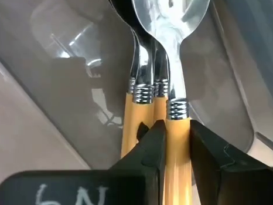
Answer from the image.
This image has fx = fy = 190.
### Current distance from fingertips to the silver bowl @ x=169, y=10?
My estimate: 63 millimetres.

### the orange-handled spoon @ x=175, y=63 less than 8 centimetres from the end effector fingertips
yes

